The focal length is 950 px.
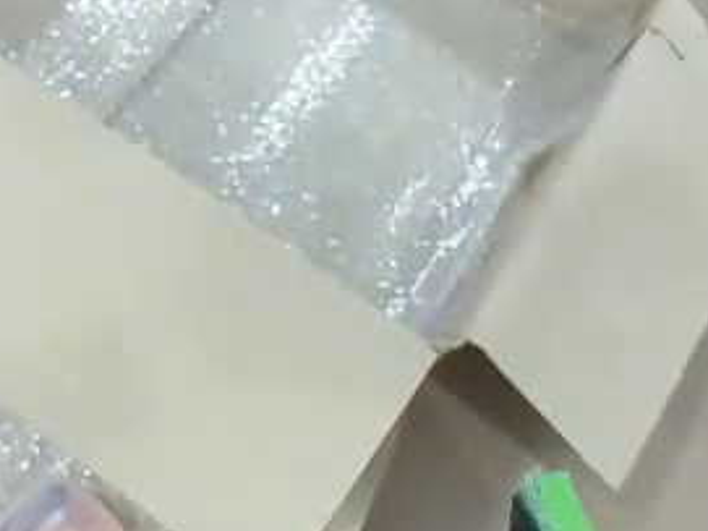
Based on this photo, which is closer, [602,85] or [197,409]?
[197,409]

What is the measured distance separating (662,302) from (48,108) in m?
0.315

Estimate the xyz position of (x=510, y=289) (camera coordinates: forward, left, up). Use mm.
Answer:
(413, -69, -10)

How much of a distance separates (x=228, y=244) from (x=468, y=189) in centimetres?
17.0

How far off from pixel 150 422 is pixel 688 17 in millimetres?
351

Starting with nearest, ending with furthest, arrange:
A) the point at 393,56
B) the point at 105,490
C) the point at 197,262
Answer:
the point at 197,262 → the point at 105,490 → the point at 393,56

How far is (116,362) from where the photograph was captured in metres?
0.424

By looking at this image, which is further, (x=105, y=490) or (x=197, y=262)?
(x=105, y=490)

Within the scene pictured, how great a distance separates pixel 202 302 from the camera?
42.2 cm

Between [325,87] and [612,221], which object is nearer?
[612,221]

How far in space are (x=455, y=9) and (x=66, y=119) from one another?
0.861 feet

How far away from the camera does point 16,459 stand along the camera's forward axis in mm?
468

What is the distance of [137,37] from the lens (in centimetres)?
52.8

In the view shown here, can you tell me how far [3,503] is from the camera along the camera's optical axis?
1.508 feet

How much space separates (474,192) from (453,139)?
34mm

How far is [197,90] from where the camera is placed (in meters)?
0.529

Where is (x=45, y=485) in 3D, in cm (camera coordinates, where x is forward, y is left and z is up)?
(46.7, 15.8, -11.6)

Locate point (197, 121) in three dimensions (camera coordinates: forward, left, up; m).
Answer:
(0.523, 0.087, 0.081)

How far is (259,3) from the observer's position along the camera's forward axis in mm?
552

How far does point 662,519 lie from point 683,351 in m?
0.106

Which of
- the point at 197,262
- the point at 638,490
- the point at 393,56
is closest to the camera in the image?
the point at 197,262

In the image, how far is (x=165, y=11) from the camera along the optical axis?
0.536m

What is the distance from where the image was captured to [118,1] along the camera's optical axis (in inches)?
20.78
